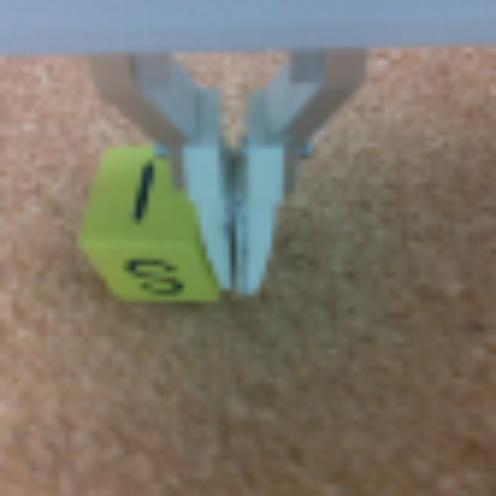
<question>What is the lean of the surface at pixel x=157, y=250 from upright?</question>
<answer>approximately 1 degree</answer>
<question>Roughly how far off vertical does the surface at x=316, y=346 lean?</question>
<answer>approximately 90 degrees</answer>
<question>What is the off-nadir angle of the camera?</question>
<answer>approximately 29 degrees</answer>
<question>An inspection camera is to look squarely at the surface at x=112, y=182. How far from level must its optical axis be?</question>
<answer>approximately 86 degrees</answer>
